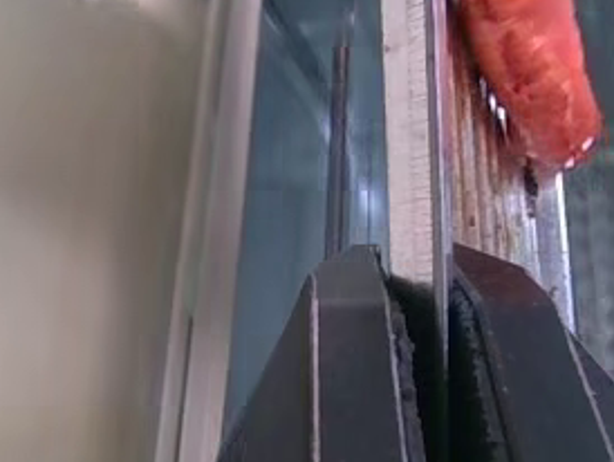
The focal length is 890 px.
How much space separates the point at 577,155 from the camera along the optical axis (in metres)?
0.155

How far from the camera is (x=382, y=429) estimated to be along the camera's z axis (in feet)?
0.210

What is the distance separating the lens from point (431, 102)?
0.083m

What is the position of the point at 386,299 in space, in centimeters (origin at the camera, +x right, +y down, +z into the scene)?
(0.7, 0.6, 7.7)

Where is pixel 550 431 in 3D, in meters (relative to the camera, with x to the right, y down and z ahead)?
(0.017, 0.014, 0.064)

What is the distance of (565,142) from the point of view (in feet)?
0.487

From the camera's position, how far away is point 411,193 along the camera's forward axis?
0.081 meters

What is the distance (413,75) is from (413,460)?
3.9 cm

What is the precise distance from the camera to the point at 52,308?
0.263 meters

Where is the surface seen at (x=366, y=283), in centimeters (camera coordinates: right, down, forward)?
(0.5, 0.5, 8.0)

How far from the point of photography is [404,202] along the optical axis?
8.2cm

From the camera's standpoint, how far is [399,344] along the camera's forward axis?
0.072 meters

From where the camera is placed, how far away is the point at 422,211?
3.16 inches
